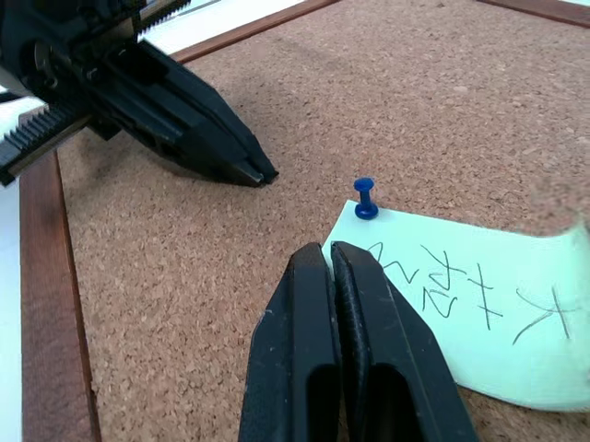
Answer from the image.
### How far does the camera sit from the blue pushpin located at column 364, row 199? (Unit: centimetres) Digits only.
12.3

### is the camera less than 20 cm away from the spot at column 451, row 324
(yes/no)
Yes

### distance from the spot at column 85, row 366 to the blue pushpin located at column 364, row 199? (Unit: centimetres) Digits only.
10.2

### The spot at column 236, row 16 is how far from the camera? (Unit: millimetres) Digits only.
326

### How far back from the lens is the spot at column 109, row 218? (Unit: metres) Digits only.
0.150

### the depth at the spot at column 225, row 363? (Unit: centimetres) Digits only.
10.1

